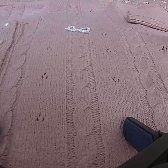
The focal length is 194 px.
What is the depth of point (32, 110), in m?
0.154
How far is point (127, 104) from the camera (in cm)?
15.6
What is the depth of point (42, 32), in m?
0.267
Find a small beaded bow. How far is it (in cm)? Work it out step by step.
Position in the image: (74, 29)
Edges: (65, 28), (90, 31)
Size in pixels = √((90 − 65)² + (31 − 28)²) = 25 px
Physical size ≈ 3.6 cm
Distance = focal length × physical size / size in pixels = 194 × 3.6 / 25 = 27.9 cm
